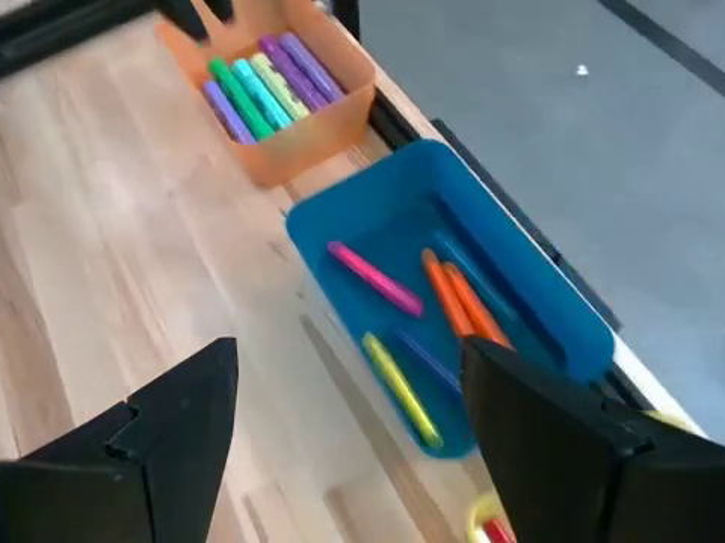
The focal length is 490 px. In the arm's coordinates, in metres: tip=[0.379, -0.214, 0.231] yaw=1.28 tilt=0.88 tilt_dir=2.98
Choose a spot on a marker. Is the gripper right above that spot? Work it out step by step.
Marker: at (271, 76)
Where the gripper would land: (381, 477)
Offset right in the image ≈ -0.076 m
Offset up in the image ≈ 0.337 m
Image right, in the arm's axes = (cos(yaw), sin(yaw)) = (cos(1.28), sin(1.28)) = (0.287, 0.958)
Image up, in the arm's axes = (-sin(yaw), cos(yaw)) = (-0.958, 0.287)
Move = offset right × image right + offset up × image up = -0.076 × (0.287, 0.958) + 0.337 × (-0.958, 0.287) = (-0.345, 0.024) m
Target = tip + move = (0.379, -0.214) + (-0.345, 0.024) = (0.034, -0.190) m
Distance to move = √((-0.345)² + 0.024²) = 0.346 m
Lined up (within 0.02 m)? 0.346 ≥ 0.02, so no
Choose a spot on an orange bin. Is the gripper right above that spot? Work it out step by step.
Orange bin: at (320, 134)
Where the gripper would land: (381, 477)
Offset right in the image ≈ -0.029 m
Offset up in the image ≈ 0.247 m
Image right, in the arm's axes = (cos(yaw), sin(yaw)) = (cos(1.28), sin(1.28)) = (0.287, 0.958)
Image up, in the arm's axes = (-sin(yaw), cos(yaw)) = (-0.958, 0.287)
Move = offset right × image right + offset up × image up = -0.029 × (0.287, 0.958) + 0.247 × (-0.958, 0.287) = (-0.245, 0.043) m
Target = tip + move = (0.379, -0.214) + (-0.245, 0.043) = (0.134, -0.171) m
Distance to move = √((-0.245)² + 0.043²) = 0.249 m
Lined up (within 0.02 m)? 0.249 ≥ 0.02, so no
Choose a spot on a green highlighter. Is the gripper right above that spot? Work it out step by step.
Green highlighter: at (254, 125)
Where the gripper would land: (381, 477)
Offset right in the image ≈ -0.091 m
Offset up in the image ≈ 0.287 m
Image right, in the arm's axes = (cos(yaw), sin(yaw)) = (cos(1.28), sin(1.28)) = (0.287, 0.958)
Image up, in the arm's axes = (-sin(yaw), cos(yaw)) = (-0.958, 0.287)
Move = offset right × image right + offset up × image up = -0.091 × (0.287, 0.958) + 0.287 × (-0.958, 0.287) = (-0.301, -0.005) m
Target = tip + move = (0.379, -0.214) + (-0.301, -0.005) = (0.078, -0.219) m
Distance to move = √((-0.301)² + (-0.005)²) = 0.301 m
Lined up (within 0.02 m)? 0.301 ≥ 0.02, so no
